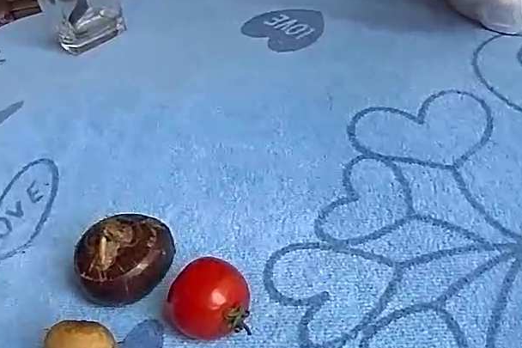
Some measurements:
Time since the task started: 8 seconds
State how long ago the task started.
The task started 8 seconds ago.
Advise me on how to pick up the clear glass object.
Grip it gently but securely, since glass can slip or break.
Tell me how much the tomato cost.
I can't tell the price of the tomato from a photo.
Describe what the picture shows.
A red tomato, a dark brown rounded item and part of a tan item sit on a blue cloth with heart patterns, with a clear glass near the top edge.
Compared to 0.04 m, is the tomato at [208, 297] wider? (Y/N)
N
